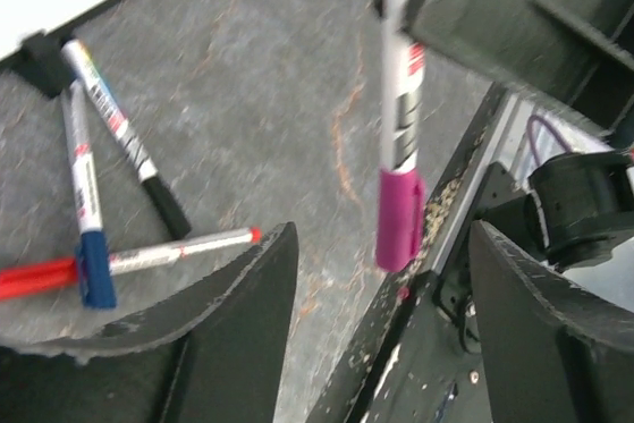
**Question:** Tell me how wide the magenta-capped marker at pixel [400, 186] is. Report lengths in cm. Reply in plain English.
**Answer:** Looks like 1.5 centimetres.

